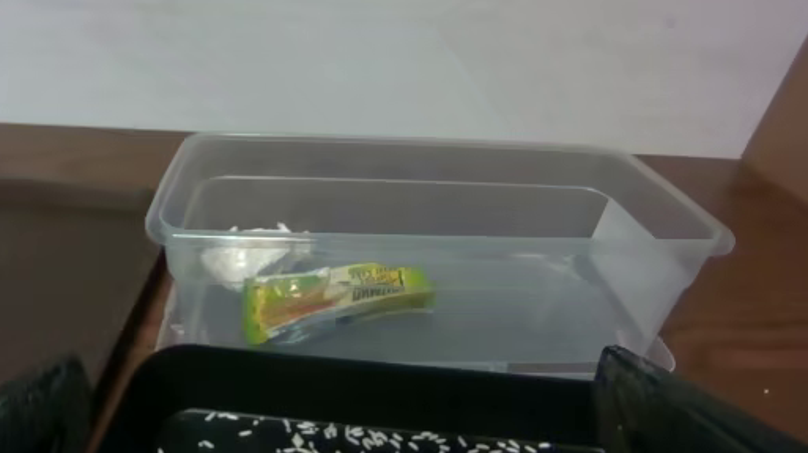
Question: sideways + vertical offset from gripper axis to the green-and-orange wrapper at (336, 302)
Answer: right 0.2 centimeters / down 11.1 centimeters

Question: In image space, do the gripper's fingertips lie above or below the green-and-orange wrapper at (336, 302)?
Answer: below

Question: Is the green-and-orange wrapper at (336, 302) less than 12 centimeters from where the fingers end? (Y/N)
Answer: N

